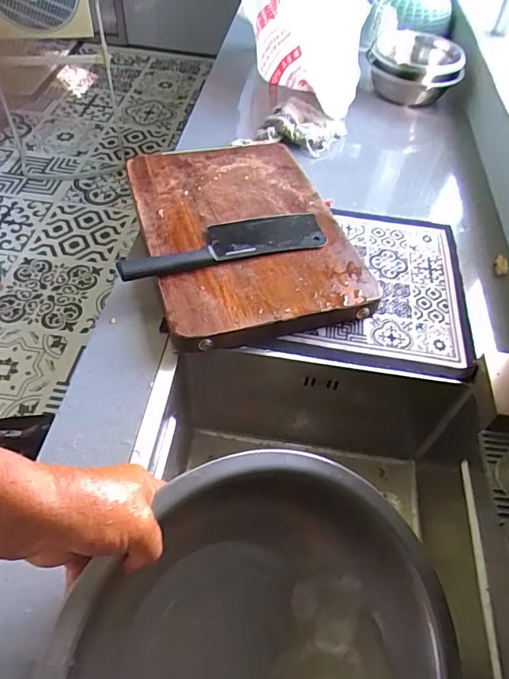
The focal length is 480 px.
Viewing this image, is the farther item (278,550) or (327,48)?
(327,48)

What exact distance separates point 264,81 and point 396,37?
1.036 ft

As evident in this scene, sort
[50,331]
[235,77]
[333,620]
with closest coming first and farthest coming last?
[333,620], [235,77], [50,331]

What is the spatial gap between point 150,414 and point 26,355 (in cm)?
120.2

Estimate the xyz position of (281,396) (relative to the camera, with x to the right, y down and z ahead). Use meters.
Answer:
(0.043, 0.091, 0.760)

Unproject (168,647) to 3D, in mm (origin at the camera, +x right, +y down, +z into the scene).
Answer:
(-77, 275, 426)

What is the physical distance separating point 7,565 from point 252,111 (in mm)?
1096

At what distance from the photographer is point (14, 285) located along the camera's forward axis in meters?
1.757

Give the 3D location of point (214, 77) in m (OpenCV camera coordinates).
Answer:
(-0.093, -0.610, 1.115)

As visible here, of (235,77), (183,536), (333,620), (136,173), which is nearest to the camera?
(183,536)

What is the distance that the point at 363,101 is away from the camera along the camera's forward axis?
1012 mm

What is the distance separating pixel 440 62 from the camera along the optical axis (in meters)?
0.998

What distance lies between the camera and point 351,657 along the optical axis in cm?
45.0

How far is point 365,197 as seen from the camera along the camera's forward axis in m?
1.190

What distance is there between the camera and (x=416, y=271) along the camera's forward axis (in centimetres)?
69.1

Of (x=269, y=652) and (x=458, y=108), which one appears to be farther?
(x=458, y=108)

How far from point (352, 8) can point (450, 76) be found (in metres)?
0.424

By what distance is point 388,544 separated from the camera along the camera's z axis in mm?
456

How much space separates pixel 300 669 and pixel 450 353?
38.8cm

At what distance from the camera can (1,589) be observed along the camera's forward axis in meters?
0.406

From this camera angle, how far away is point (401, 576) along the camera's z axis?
464 millimetres

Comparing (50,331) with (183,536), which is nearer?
(183,536)

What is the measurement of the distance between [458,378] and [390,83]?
0.693 meters
